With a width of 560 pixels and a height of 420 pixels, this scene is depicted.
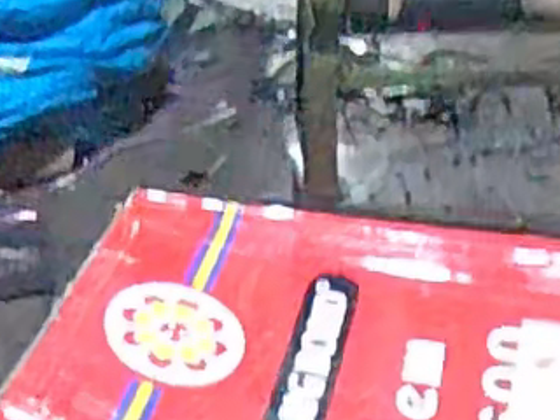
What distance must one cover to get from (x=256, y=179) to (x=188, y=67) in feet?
1.26

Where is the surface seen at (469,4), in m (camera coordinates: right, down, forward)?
(0.261, -0.285, 1.479)

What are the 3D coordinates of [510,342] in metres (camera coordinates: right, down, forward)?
(0.106, 0.061, 0.509)

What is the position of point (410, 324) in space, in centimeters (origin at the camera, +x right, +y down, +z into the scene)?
(6.2, 5.5, 52.0)

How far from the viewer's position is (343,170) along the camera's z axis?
1.48m

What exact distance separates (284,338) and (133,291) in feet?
0.25

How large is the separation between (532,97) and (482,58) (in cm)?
8.9

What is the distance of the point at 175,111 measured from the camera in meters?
1.64

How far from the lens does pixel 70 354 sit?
0.47m

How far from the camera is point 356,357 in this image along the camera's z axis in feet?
1.65

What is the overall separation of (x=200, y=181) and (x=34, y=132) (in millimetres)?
243

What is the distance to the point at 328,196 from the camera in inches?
57.39

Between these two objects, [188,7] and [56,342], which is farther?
[188,7]

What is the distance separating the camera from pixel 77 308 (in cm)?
49.4

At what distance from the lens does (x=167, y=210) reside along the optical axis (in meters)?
0.58

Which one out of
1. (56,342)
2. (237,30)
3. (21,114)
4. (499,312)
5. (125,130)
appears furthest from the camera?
(237,30)

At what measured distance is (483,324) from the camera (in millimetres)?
518

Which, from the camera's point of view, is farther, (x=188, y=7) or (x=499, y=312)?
(x=188, y=7)

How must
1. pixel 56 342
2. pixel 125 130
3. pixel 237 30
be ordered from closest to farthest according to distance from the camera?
pixel 56 342
pixel 125 130
pixel 237 30

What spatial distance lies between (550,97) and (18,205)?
76.1cm

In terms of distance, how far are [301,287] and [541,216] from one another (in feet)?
3.52

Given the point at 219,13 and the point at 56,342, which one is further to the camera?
the point at 219,13

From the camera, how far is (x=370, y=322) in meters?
0.52
